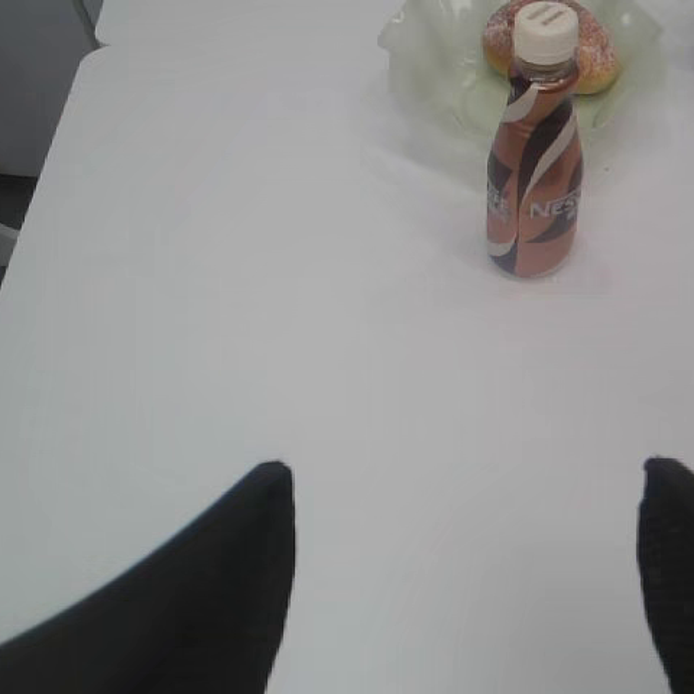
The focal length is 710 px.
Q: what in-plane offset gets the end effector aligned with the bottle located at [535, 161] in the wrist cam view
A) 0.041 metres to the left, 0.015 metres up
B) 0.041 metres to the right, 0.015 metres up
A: B
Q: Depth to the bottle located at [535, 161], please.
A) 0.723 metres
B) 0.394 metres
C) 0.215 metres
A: B
